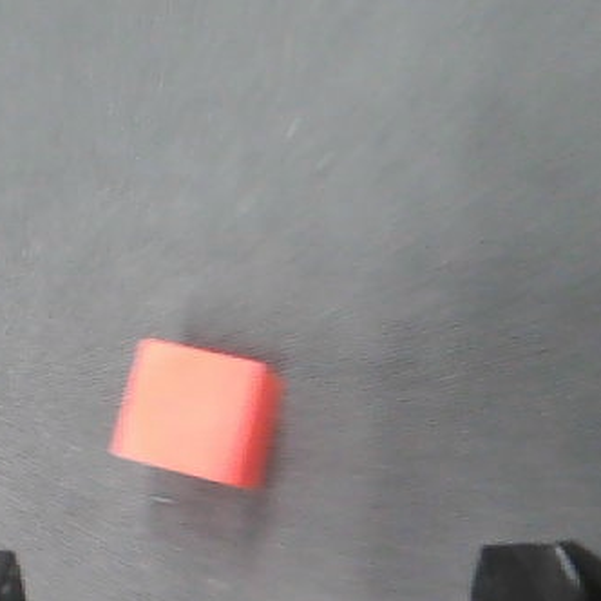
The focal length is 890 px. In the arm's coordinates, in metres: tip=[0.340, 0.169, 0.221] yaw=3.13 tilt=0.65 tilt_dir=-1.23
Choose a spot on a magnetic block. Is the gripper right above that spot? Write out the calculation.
Magnetic block: pixel (198, 410)
Where the gripper would land: (358, 577)
Error right in the picture ≈ -0.041 m
Error up in the picture ≈ 0.046 m
Picture right, in the arm's axes = (cos(yaw), sin(yaw)) = (cos(3.13), sin(3.13)) = (-1.000, 0.012)
Picture up, in the arm's axes = (-sin(yaw), cos(yaw)) = (-0.012, -1.000)
Move = error right × picture right + error up × picture up = -0.041 × (-1.000, 0.012) + 0.046 × (-0.012, -1.000) = (0.040, -0.046) m
New position = tip + move = (0.340, 0.169) + (0.040, -0.046) = (0.380, 0.123) m
Distance to move = √(0.040² + (-0.046)²) = 0.061 m
Lined up (within 0.02 m)? 0.061 ≥ 0.02, so no
